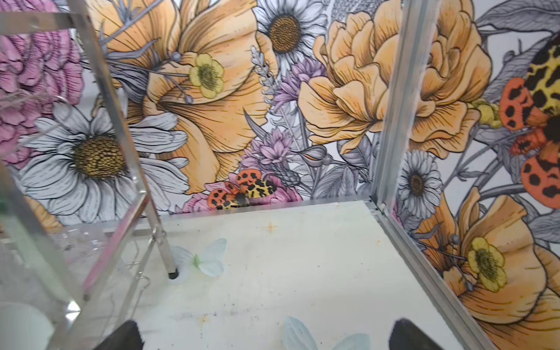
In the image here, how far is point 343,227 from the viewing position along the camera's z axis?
0.48 meters

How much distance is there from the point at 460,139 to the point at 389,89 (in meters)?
0.16

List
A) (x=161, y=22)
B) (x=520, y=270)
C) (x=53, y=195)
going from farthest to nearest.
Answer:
(x=53, y=195) > (x=161, y=22) > (x=520, y=270)

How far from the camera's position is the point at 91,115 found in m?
0.44

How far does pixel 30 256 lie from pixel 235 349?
0.24 m

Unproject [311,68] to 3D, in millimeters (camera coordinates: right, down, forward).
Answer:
(53, -172, 462)

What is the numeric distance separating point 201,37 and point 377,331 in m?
0.47

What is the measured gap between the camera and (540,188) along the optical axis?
0.29 m

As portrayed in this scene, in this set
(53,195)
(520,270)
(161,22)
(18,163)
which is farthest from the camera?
(53,195)

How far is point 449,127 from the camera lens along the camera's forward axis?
0.40 m

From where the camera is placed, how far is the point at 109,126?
1.484 ft

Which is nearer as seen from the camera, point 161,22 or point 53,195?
point 161,22

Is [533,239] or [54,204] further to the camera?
[54,204]

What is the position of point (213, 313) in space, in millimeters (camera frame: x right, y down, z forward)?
(-92, 179, 340)

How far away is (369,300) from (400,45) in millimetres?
390

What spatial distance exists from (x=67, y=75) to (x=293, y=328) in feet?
1.66

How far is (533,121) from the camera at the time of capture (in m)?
0.29

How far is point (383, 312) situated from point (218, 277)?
9.46 inches

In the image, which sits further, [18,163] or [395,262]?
[18,163]

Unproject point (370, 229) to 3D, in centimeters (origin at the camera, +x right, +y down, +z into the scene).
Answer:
(16.3, 9.6, 47.5)

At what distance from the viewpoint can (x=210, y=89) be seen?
1.481ft

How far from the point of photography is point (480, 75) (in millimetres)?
349

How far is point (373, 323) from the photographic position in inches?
12.92
